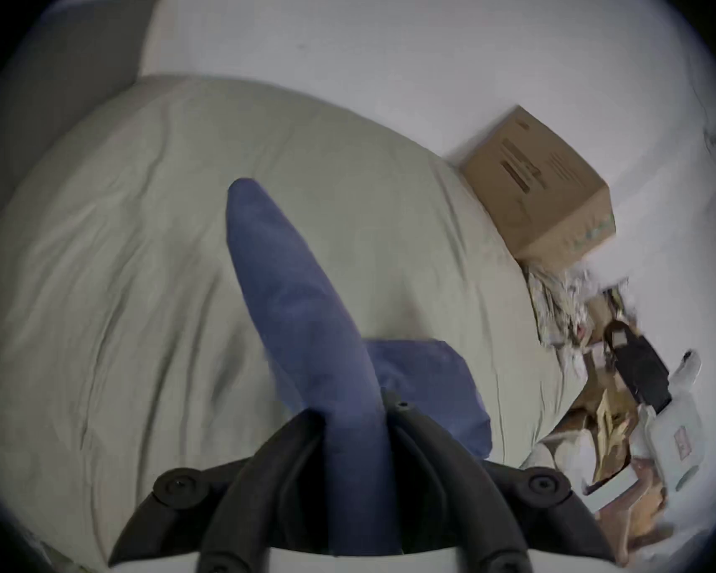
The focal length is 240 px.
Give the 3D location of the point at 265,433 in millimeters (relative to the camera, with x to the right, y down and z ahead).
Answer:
(-92, 142, 191)

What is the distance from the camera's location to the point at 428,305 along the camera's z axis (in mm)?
399

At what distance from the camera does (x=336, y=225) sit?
394mm

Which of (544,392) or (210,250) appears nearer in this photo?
(210,250)

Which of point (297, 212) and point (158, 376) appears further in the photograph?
point (297, 212)

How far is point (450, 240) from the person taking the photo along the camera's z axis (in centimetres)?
57.7

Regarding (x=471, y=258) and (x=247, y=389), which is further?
(x=471, y=258)

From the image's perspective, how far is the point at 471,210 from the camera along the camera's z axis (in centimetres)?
83.0

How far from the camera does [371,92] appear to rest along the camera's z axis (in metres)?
0.724

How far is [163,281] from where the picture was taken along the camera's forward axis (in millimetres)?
214

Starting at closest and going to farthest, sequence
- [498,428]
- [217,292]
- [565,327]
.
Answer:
[217,292] < [498,428] < [565,327]

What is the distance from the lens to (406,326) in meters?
0.349

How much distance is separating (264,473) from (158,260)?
0.287 m

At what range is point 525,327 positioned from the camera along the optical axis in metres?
0.572

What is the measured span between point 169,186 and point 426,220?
0.549 m

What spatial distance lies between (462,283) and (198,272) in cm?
49.2

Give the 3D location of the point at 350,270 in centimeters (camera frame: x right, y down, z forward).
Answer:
(-1.2, -2.4, 35.5)

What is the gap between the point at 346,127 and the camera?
2.259 feet

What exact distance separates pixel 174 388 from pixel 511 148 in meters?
1.284

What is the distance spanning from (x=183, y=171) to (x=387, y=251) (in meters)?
0.387

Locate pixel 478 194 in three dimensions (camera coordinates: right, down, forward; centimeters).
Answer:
(55.5, -43.3, 96.1)

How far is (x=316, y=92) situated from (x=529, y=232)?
3.155ft

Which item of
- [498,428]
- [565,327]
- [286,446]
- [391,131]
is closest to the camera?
[286,446]
